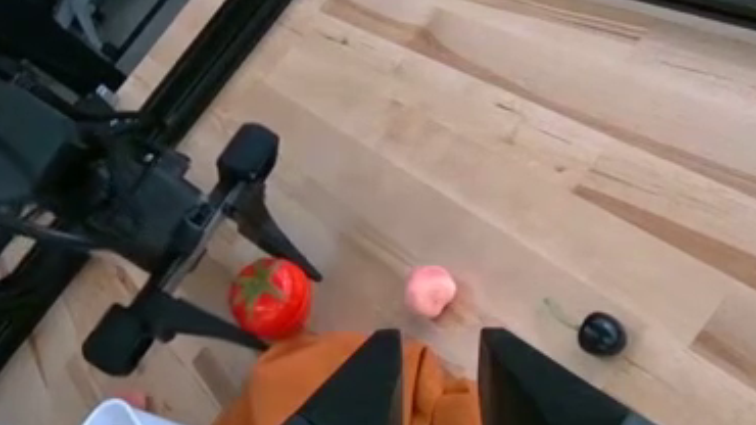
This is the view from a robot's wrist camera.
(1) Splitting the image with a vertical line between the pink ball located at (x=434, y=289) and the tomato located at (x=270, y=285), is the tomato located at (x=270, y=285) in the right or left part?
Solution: Left
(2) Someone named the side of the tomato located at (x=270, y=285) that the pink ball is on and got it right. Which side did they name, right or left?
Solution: Right
